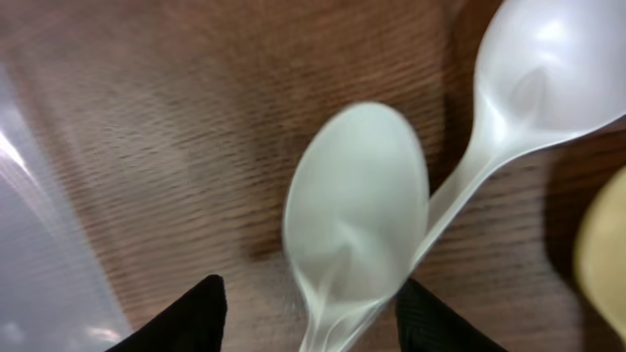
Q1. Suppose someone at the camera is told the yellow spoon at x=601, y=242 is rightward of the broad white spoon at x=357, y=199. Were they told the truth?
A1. yes

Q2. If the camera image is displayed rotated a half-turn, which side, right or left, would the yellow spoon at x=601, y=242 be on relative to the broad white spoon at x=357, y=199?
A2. left

